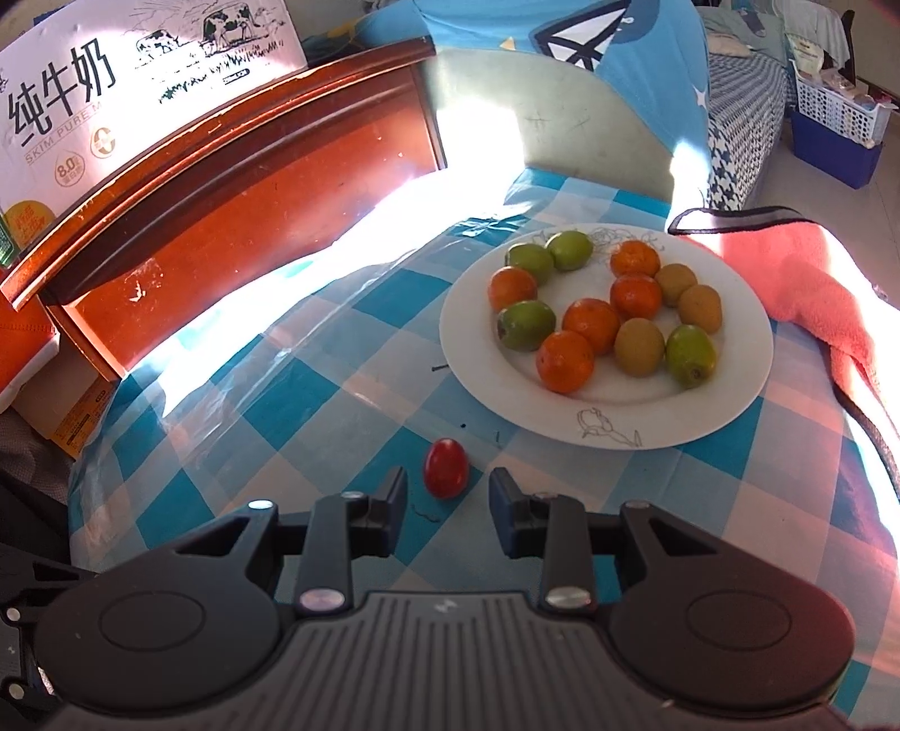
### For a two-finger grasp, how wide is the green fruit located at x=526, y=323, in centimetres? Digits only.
3.3

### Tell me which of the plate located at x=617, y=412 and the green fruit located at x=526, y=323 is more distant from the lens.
green fruit

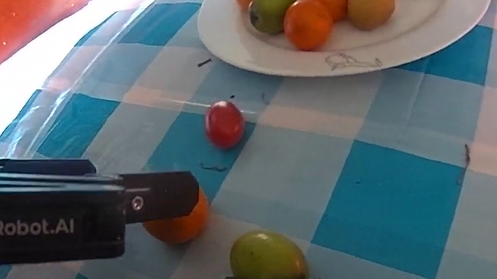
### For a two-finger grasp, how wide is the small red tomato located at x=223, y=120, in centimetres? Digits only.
2.2

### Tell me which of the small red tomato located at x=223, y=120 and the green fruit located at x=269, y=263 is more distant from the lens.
small red tomato

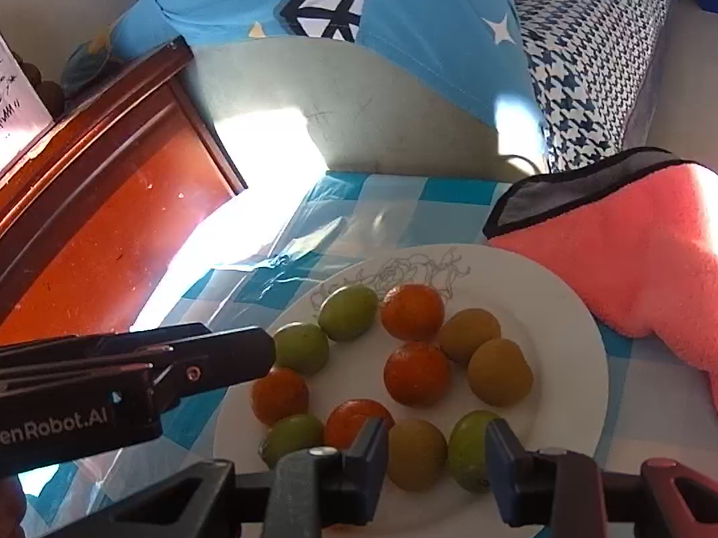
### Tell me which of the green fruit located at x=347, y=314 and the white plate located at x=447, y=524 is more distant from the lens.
green fruit

